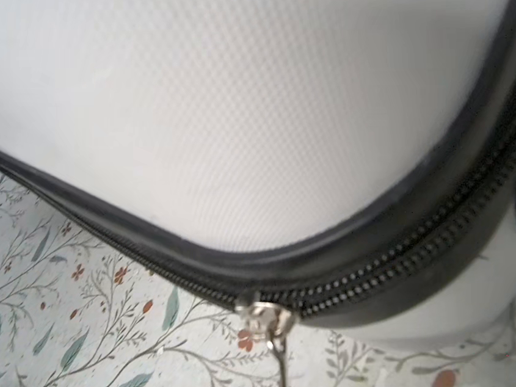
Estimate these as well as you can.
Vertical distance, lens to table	18 centimeters
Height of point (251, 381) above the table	0 centimeters
